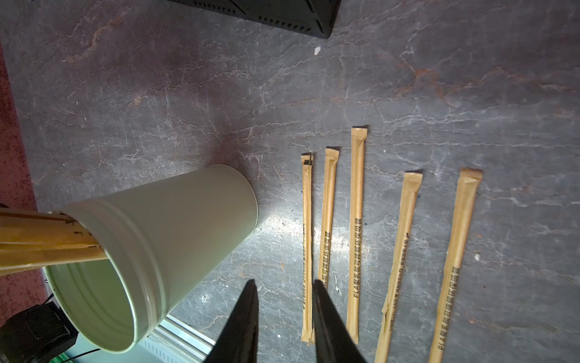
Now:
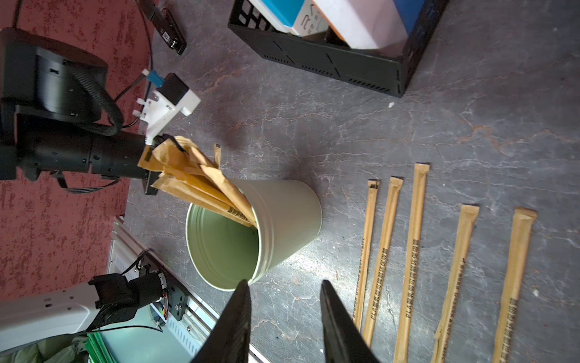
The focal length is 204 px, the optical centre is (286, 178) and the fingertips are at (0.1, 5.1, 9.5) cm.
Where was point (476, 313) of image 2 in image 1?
[420, 283]
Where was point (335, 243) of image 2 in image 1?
[275, 231]
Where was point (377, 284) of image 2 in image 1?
[323, 269]
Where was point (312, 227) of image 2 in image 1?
[247, 219]
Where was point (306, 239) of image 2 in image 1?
[240, 235]
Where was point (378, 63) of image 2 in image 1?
out of view
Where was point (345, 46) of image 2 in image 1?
out of view
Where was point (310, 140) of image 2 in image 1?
[227, 111]
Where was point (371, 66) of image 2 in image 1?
out of view
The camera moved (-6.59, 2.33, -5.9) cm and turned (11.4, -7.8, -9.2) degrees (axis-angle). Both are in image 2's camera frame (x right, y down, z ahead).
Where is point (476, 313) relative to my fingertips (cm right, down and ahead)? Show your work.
In image 1: (420, 283)
Lens distortion: small
Without the rotation = (420, 283) rotated by (-11.4, 7.8, 9.2) degrees = (462, 388)
Shift in y = 388 - 313 = 75 px
Pixels from centre = 388 - 178 = 210 px
Depth = (focal length * move down - pixels from centre * move ahead) / shift = (204 * 2.33 - 210 * (-5.9)) / 75 = (475.32 - (-1239)) / 75 = 1714.32 / 75 = 22.9 cm
Right of the camera ≈ 21.4 cm
Down from the camera ≈ 14.2 cm
From the fingertips = (right, down, depth) - fingertips = (21.4, 14.2, 22.9) - (0.1, 5.1, 9.5) = (21.3, 9.1, 13.4) cm
Is that point where the fingertips would close? no
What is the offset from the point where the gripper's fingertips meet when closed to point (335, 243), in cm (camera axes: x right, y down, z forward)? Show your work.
In image 1: (275, 231)
Lens distortion: small
Without the rotation = (275, 231) rotated by (-11.4, 7.8, 9.2) degrees = (291, 277)
Shift in x = 291 - 335 = -44 px
Pixels from centre = 291 - 286 = 5 px
Depth = (focal length * move right - pixels from centre * move ahead) / shift = (204 * (-6.59) - 5 * (-5.9)) / (-44) = (-1344.36 - (-29.5)) / (-44) = -1314.86 / (-44) = 29.9 cm
Right of the camera ≈ 7.1 cm
Down from the camera ≈ 8.8 cm
From the fingertips = (right, down, depth) - fingertips = (7.1, 8.8, 29.9) - (0.1, 5.1, 9.5) = (7.0, 3.7, 20.4) cm
Is that point where the fingertips would close? no
